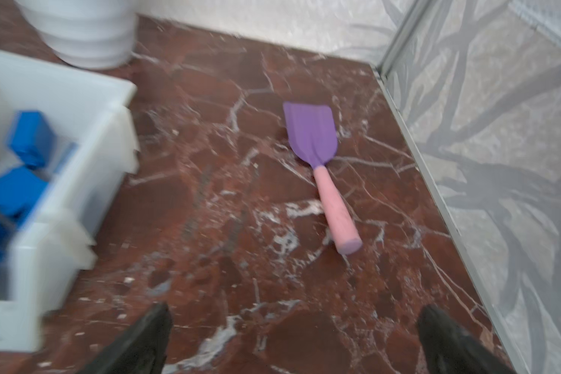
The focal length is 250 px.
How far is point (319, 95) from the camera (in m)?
0.42
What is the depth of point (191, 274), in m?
0.22
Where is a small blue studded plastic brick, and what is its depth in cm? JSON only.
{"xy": [32, 140], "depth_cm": 21.6}
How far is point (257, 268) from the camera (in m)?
0.24
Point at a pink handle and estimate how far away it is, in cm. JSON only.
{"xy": [343, 229], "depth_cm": 24.9}
